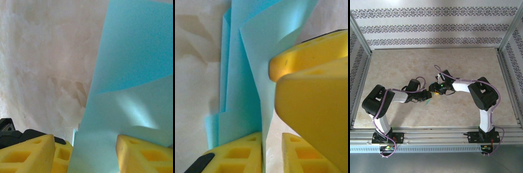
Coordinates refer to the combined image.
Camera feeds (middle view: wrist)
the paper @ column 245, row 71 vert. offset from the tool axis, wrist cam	up by 2 inches
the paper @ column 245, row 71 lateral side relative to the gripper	left
